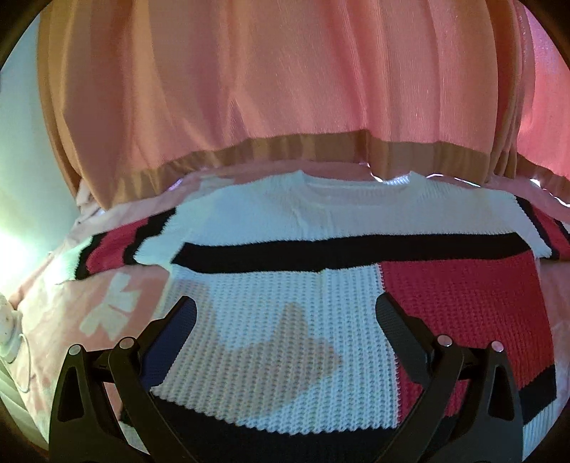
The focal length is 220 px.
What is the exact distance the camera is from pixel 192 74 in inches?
12.42

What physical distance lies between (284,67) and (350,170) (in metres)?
0.24

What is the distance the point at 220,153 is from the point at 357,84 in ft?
1.01

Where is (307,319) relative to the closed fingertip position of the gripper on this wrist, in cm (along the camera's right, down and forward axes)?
(2.0, 4.0, 4.8)

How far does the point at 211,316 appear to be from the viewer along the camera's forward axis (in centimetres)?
19.0

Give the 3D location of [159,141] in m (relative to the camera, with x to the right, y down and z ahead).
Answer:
(-0.272, -0.197, 0.388)

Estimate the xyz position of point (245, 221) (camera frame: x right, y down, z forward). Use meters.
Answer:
(-0.055, -0.015, 0.299)

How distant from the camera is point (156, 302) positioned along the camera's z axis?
208mm

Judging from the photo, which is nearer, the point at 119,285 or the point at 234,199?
the point at 119,285

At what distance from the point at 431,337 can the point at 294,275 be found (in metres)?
0.16

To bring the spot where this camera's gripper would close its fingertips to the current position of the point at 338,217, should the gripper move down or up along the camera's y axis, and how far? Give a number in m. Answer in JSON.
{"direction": "up", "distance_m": 0.055}

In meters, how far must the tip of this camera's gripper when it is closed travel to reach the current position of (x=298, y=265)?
0.10

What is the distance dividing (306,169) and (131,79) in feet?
1.42

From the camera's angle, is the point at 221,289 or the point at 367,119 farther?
the point at 367,119

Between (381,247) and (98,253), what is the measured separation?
1.414 feet

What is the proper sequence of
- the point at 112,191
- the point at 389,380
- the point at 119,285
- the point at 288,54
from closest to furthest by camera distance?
the point at 389,380
the point at 119,285
the point at 288,54
the point at 112,191

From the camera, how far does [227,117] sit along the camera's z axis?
1.267ft

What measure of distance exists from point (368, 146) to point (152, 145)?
1.477 ft

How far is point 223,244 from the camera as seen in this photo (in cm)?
26.8

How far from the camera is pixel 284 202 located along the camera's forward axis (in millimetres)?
322

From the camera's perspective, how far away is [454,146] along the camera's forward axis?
0.32 m

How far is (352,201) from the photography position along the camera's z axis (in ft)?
1.02

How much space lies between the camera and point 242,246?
261 millimetres

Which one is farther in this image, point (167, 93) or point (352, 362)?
point (167, 93)

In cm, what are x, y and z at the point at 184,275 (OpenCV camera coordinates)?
(-11.4, 4.9, 22.8)

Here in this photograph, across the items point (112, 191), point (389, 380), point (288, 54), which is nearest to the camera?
point (389, 380)

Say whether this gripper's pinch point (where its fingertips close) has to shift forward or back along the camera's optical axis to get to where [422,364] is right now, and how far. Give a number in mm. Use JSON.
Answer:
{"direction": "back", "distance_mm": 73}
